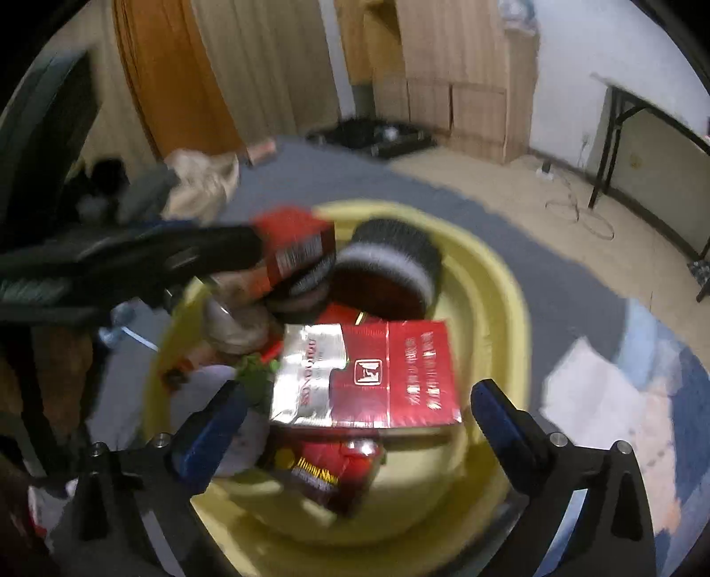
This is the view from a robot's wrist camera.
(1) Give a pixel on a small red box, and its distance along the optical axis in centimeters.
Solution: (292,248), 18 centimeters
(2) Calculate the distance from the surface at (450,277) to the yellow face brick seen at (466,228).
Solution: not visible
